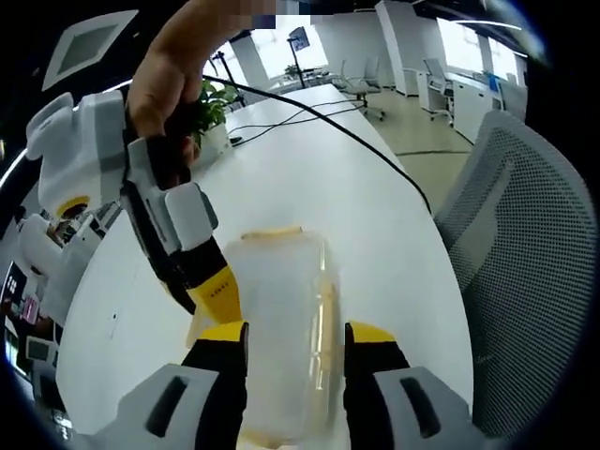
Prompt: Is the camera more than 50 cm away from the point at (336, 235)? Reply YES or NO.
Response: NO

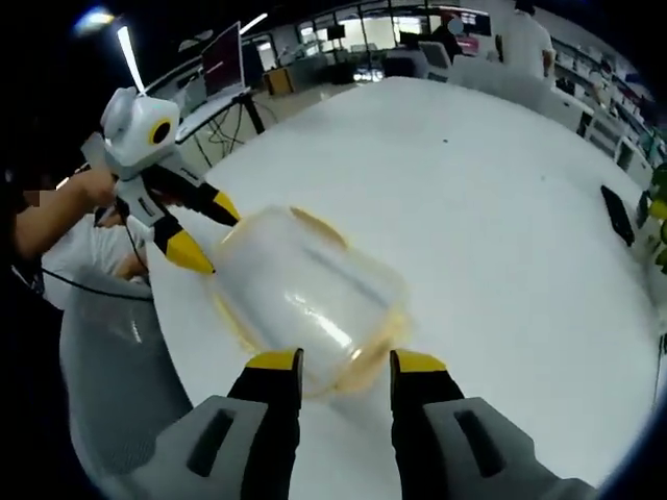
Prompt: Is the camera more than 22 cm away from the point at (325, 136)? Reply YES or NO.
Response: YES

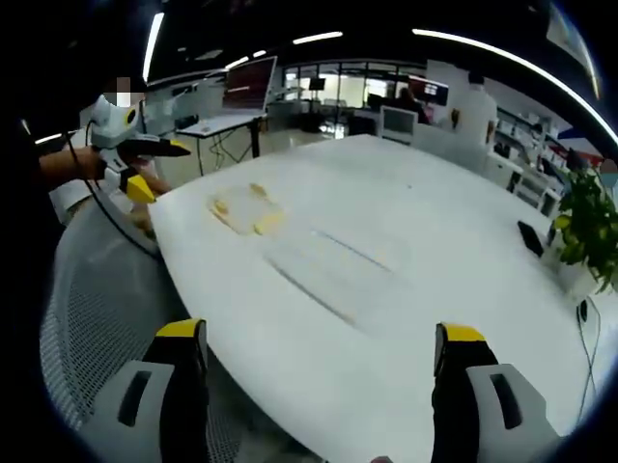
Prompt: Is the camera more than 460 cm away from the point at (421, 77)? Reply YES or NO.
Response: NO

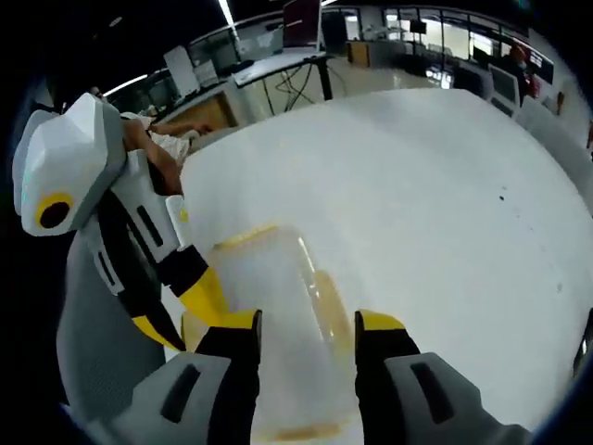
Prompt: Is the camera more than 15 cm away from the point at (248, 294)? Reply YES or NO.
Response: YES

